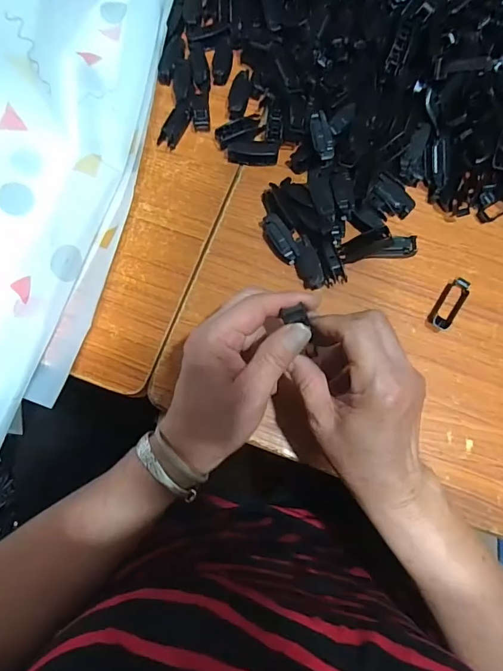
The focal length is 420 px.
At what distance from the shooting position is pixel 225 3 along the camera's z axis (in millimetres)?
432

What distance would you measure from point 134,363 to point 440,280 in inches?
11.50

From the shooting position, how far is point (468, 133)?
0.38 meters

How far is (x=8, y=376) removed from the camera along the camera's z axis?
339 millimetres

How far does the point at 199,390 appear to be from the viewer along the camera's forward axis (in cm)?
26.4

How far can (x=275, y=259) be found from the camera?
0.39 meters

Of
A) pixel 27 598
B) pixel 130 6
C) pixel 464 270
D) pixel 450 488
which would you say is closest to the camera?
pixel 27 598

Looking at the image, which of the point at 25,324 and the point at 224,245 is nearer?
the point at 25,324

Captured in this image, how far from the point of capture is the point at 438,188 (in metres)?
0.40

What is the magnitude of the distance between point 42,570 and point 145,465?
3.52 inches

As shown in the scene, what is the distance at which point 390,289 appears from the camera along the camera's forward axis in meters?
0.39

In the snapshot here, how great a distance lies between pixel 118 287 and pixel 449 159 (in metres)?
0.33

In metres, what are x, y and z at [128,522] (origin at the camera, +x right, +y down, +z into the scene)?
(-0.078, 0.119, 0.266)

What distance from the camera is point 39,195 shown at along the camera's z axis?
39.3 centimetres

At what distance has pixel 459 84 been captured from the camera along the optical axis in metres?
0.39

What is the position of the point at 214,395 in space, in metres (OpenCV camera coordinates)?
(-0.023, 0.038, 0.263)

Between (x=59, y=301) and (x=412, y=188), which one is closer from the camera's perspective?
(x=59, y=301)

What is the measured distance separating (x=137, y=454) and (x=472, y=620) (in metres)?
0.23

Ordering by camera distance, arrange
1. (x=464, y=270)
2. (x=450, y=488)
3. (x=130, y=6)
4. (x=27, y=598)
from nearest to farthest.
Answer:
(x=27, y=598) → (x=450, y=488) → (x=464, y=270) → (x=130, y=6)

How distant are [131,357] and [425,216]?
1.020ft

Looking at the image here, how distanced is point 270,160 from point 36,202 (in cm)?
22.8

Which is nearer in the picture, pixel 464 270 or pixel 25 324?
pixel 25 324

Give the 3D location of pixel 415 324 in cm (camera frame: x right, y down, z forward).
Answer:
(15.1, -1.0, 38.3)
